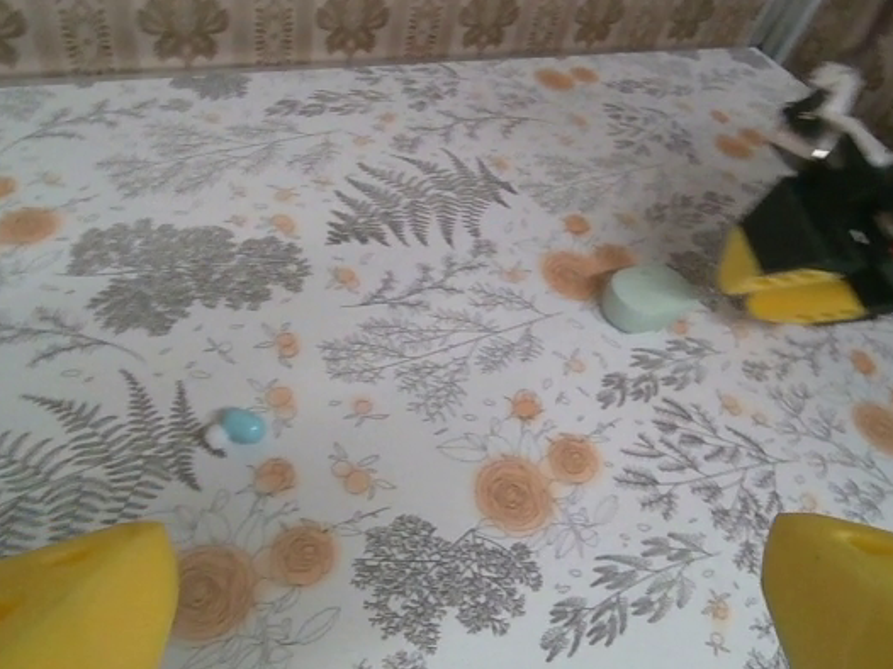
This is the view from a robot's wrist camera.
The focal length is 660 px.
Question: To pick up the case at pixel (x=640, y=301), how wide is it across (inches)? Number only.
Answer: 1.7

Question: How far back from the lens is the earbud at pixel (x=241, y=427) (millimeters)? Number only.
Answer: 309

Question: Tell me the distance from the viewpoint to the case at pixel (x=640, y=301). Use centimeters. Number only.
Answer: 41.4

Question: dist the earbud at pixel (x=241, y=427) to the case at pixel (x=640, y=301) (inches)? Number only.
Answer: 9.7

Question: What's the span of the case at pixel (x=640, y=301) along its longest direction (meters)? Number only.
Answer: 0.062

